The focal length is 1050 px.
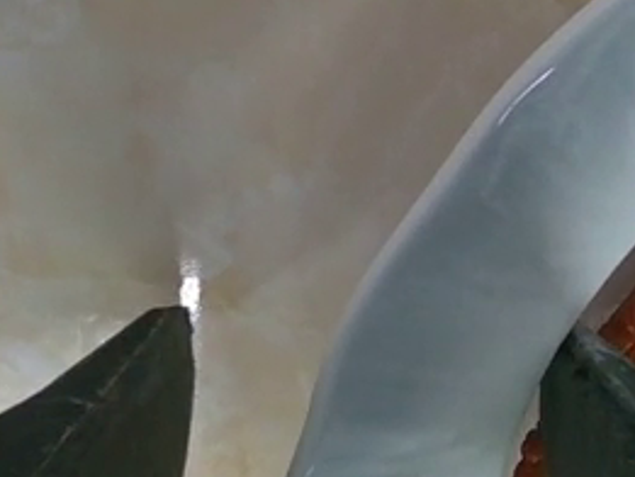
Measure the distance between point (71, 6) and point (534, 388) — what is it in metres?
0.076

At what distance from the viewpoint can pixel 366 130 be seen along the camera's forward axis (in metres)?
0.149

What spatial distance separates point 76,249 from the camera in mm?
149

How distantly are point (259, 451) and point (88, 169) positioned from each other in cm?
5.6

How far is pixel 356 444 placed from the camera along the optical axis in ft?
0.406

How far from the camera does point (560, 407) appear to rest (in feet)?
0.410

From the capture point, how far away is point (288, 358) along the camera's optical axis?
0.164 m

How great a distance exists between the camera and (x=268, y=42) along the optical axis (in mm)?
140

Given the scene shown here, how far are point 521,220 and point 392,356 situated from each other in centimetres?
2.1

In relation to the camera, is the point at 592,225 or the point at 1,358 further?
the point at 1,358

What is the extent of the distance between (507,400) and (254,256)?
44mm

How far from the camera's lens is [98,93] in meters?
0.139

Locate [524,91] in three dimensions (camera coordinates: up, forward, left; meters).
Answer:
(0.015, 0.106, -0.021)

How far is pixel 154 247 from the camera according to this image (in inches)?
5.94

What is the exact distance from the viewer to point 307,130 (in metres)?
0.147

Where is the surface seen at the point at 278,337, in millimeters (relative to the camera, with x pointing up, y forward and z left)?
(-15, 162, 6)

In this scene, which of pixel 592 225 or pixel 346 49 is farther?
pixel 346 49

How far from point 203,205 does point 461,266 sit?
47 mm

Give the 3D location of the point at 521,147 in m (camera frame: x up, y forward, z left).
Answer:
(0.010, 0.109, -0.021)
